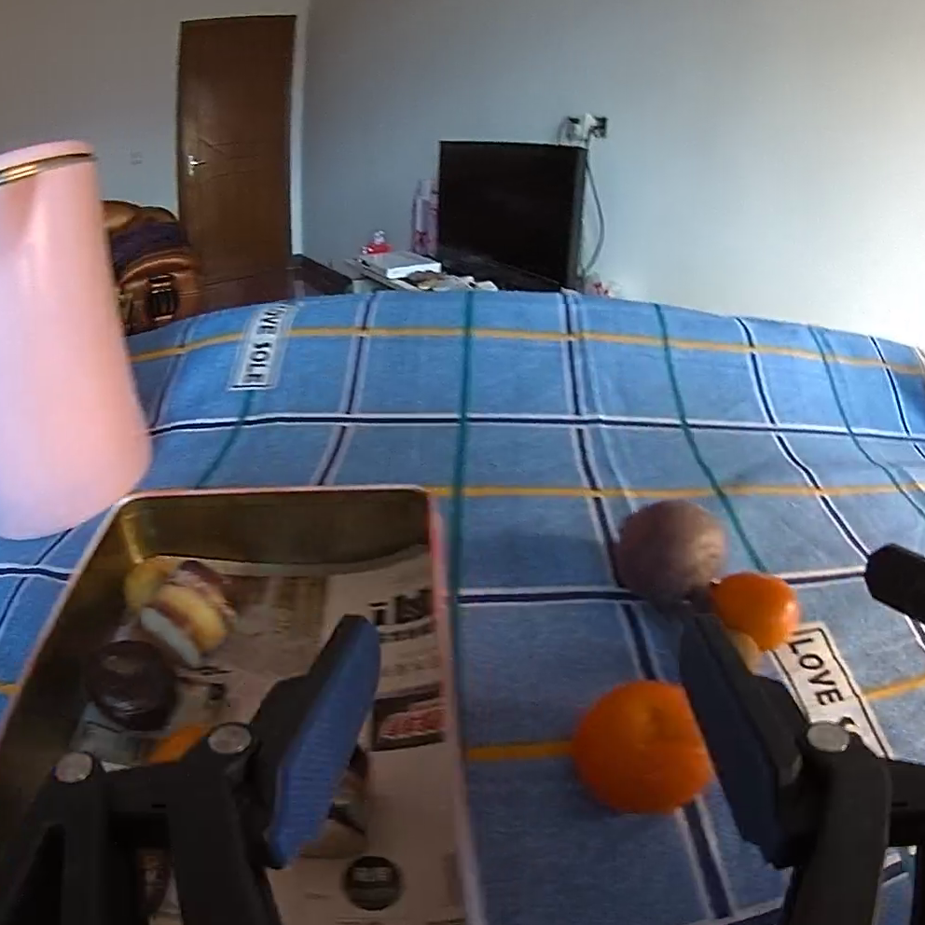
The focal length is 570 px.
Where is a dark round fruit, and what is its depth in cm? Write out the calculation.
Position in the image: (670, 546)
Edge pixels: (618, 580), (717, 522)
Apparent size = √((717 - 618)² + (580 - 522)²) = 115 px
Physical size ≈ 5.0 cm
Distance = focal length × physical size / apparent size = 570 × 5.0 / 115 = 24.8 cm
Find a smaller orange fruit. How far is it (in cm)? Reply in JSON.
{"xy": [758, 605], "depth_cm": 21.9}
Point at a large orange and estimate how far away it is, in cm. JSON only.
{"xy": [639, 752], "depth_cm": 15.5}
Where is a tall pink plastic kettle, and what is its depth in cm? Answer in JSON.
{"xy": [75, 445], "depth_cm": 25.0}
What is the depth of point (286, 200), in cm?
369.2
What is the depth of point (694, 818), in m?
0.16
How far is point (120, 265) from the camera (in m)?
2.42
